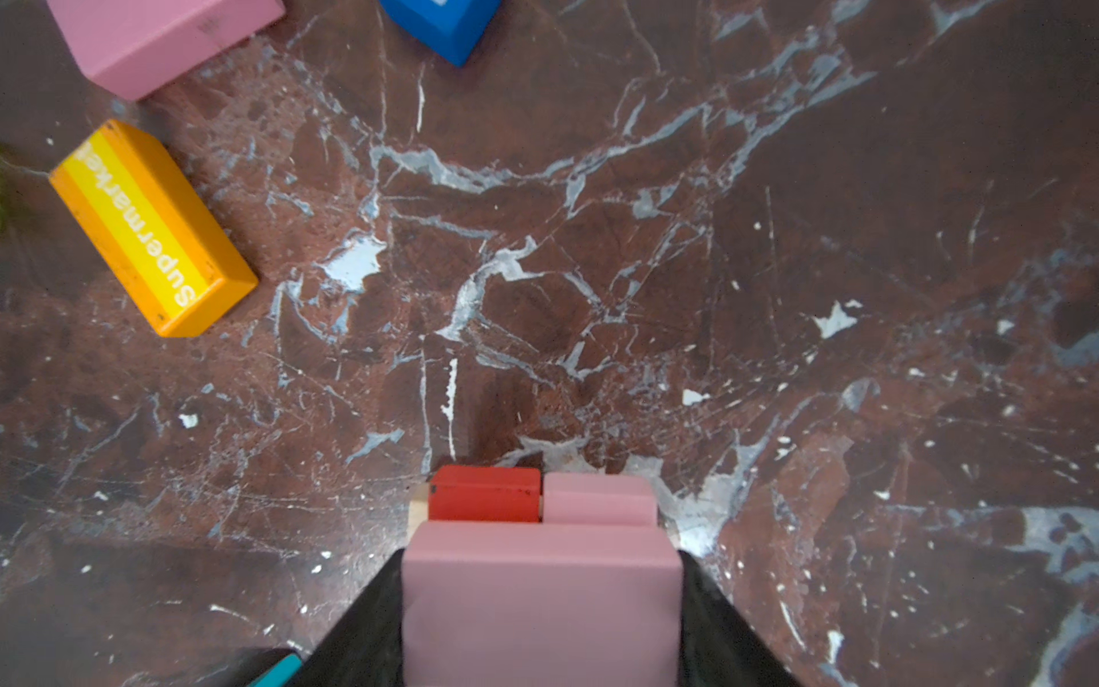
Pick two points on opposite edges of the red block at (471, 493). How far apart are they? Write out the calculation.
Real span ~ 2.9 cm
Edge pixels: (429, 492), (541, 495)
Apparent span = sqrt((541 - 429)**2 + (495 - 492)**2) = 112 px
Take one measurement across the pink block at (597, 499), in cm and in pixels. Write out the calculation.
Real span ~ 2.9 cm
Edge pixels: (543, 497), (656, 502)
Apparent span = sqrt((656 - 543)**2 + (502 - 497)**2) = 113 px
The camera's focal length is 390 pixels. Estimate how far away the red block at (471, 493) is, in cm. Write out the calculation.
Distance = focal length * real span / apparent span = 390 * 2.9 / 112 = 10.1 cm
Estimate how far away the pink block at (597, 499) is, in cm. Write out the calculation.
Distance = focal length * real span / apparent span = 390 * 2.9 / 113 = 10.0 cm
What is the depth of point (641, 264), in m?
0.126
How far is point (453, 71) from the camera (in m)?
0.126
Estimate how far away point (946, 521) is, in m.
0.125
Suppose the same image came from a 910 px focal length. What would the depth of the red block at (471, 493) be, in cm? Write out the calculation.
Distance = focal length * real span / apparent span = 910 * 2.9 / 112 = 23.6 cm
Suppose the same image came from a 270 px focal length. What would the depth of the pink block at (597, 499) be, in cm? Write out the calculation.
Distance = focal length * real span / apparent span = 270 * 2.9 / 113 = 6.9 cm
